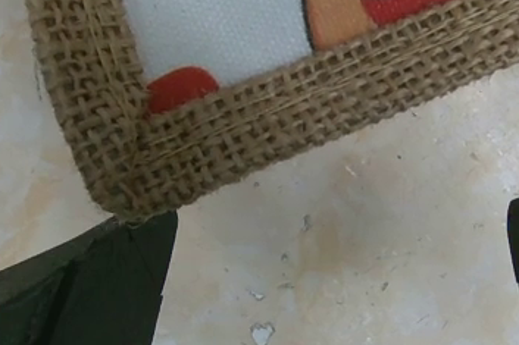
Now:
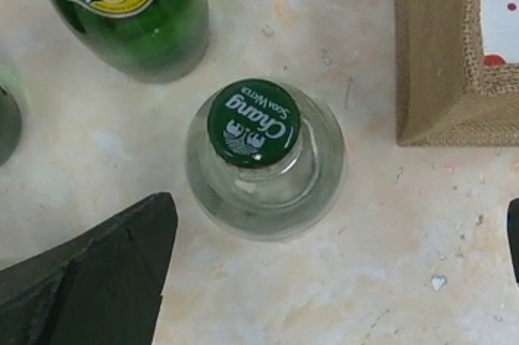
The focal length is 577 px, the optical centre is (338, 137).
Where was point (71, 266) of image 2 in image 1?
on the gripper
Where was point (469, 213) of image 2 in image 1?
[287, 218]
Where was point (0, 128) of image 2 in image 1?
out of view
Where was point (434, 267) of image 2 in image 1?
[251, 315]
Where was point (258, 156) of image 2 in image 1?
out of view
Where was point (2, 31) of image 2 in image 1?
out of view
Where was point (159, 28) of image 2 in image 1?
out of view
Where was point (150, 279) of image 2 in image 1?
on the gripper
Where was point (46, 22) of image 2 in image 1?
out of view
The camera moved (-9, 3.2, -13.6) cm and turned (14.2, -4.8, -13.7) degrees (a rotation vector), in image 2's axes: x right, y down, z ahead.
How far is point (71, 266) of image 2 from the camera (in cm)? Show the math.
In image 1: it moves with the camera, so can't triangulate
Depth by eye ~ 9.7 cm
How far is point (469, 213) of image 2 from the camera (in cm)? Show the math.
In image 1: (287, 218)
Lens distortion: small
With the camera's turn undone = (287, 218) rotated by (-14.2, 4.8, 13.7) degrees = (297, 360)
Disparity in x = 297 - 469 = -172 px
Pixels from centre = 297 - 338 = -41 px
Depth = (focal length * move right - pixels from centre * move ahead) / disparity = (577 * (-9) - (-41) * (-13.6)) / (-172) = (-5193 - 557.6) / (-172) = -5750.6 / (-172) = 33.4 cm
